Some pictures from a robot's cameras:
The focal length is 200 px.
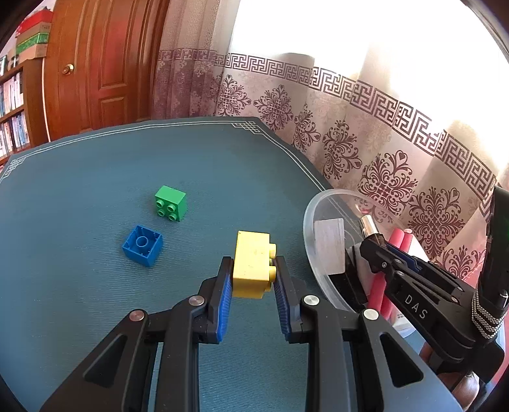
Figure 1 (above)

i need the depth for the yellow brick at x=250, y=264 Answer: Roughly 10.4 cm.
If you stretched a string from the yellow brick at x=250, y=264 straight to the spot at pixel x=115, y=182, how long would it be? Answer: Roughly 26.4 cm.
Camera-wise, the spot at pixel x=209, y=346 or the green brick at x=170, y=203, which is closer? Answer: The spot at pixel x=209, y=346.
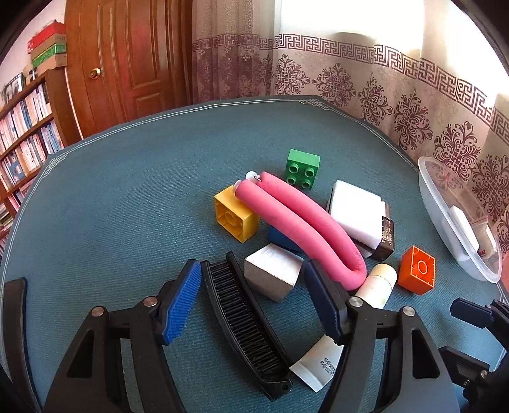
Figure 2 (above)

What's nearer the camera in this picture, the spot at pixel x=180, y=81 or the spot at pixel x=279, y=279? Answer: The spot at pixel x=279, y=279.
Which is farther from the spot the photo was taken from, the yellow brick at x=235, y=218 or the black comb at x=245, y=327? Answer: The yellow brick.
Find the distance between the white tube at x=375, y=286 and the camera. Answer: Roughly 10.6 cm.
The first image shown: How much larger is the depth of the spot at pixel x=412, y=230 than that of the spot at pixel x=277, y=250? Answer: Roughly 6.1 cm.
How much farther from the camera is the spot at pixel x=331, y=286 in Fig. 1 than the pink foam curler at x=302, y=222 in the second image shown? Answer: 4.0 cm.
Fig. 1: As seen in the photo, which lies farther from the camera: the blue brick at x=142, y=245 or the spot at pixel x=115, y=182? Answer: The spot at pixel x=115, y=182.
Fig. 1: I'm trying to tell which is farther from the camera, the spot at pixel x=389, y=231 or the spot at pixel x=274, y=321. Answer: The spot at pixel x=389, y=231.
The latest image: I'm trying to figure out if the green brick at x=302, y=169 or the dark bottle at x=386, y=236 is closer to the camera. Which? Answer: The dark bottle.
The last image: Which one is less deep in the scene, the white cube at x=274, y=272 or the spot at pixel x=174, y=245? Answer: The white cube at x=274, y=272.
